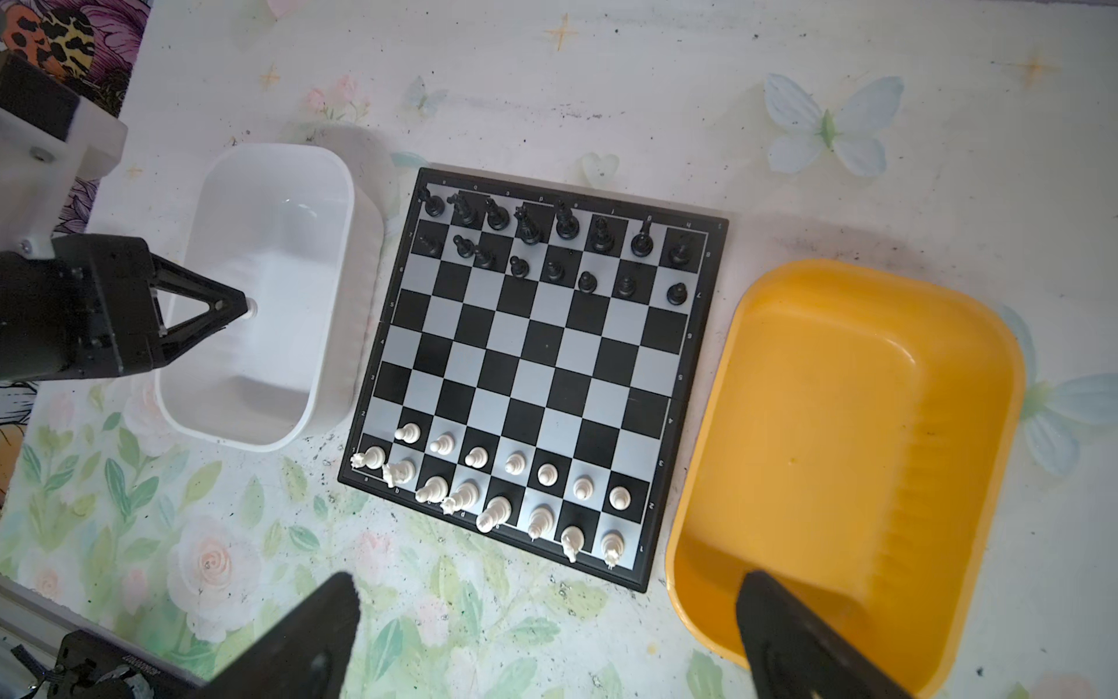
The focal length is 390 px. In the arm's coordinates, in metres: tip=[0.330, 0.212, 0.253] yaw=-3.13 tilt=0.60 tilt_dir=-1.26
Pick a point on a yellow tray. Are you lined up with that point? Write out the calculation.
Yellow tray: at (852, 449)
Going straight down, the gripper lands at: (601, 466)
Gap right in the picture ~ 0.187 m
Gap up in the picture ~ 0.013 m
Picture right, in the arm's axes = (cos(yaw), sin(yaw)) = (cos(-3.13), sin(-3.13)) = (-1.000, -0.012)
Picture up, in the arm's axes = (-sin(yaw), cos(yaw)) = (0.012, -1.000)
Move = gap right * picture right + gap up * picture up = 0.187 * (-1.000, -0.012) + 0.013 * (0.012, -1.000) = (-0.187, -0.015) m
New position = tip + move = (0.330, 0.212) + (-0.187, -0.015) = (0.143, 0.197) m
Length of the move = sqrt((-0.187)**2 + (-0.015)**2) = 0.188 m
Lined up (within 0.02 m)? 0.188 >= 0.02, so no
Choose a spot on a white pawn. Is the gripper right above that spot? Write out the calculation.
White pawn: at (409, 433)
Going straight down, the gripper lands at: (601, 466)
Gap right in the picture ~ -0.163 m
Gap up in the picture ~ 0.026 m
Picture right, in the arm's axes = (cos(yaw), sin(yaw)) = (cos(-3.13), sin(-3.13)) = (-1.000, -0.012)
Picture up, in the arm's axes = (-sin(yaw), cos(yaw)) = (0.012, -1.000)
Move = gap right * picture right + gap up * picture up = -0.163 * (-1.000, -0.012) + 0.026 * (0.012, -1.000) = (0.163, -0.024) m
New position = tip + move = (0.330, 0.212) + (0.163, -0.024) = (0.493, 0.188) m
Length of the move = sqrt(0.163**2 + (-0.024)**2) = 0.165 m
Lined up (within 0.02 m)? 0.165 >= 0.02, so no
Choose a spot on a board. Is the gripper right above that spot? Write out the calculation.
Board: at (553, 372)
Going straight down, the gripper lands at: (601, 466)
Gap right in the picture ~ -0.038 m
Gap up in the picture ~ 0.071 m
Picture right, in the arm's axes = (cos(yaw), sin(yaw)) = (cos(-3.13), sin(-3.13)) = (-1.000, -0.012)
Picture up, in the arm's axes = (-sin(yaw), cos(yaw)) = (0.012, -1.000)
Move = gap right * picture right + gap up * picture up = -0.038 * (-1.000, -0.012) + 0.071 * (0.012, -1.000) = (0.039, -0.071) m
New position = tip + move = (0.330, 0.212) + (0.039, -0.071) = (0.369, 0.141) m
Length of the move = sqrt(0.039**2 + (-0.071)**2) = 0.081 m
Lined up (within 0.02 m)? 0.081 >= 0.02, so no
